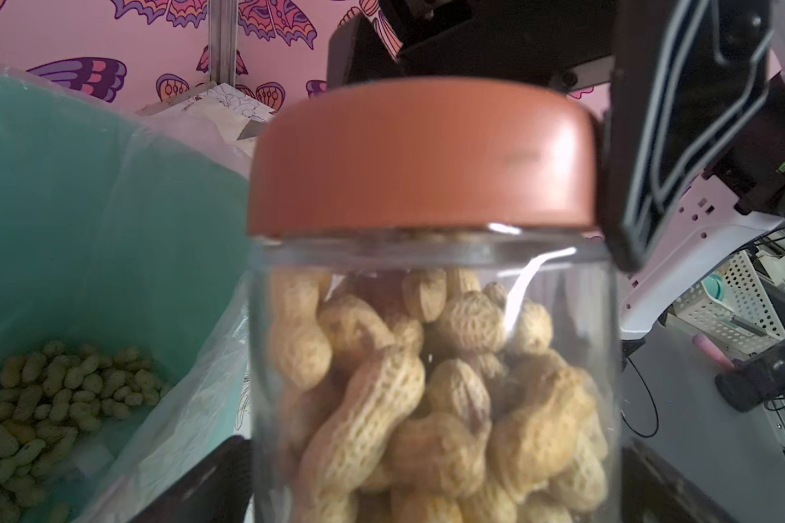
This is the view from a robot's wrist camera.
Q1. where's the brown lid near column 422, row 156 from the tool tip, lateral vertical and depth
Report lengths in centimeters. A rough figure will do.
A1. left: 0, up: 7, back: 0

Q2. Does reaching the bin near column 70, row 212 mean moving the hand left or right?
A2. left

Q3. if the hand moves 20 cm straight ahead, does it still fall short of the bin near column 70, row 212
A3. No

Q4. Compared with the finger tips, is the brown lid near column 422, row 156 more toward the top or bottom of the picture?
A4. Top

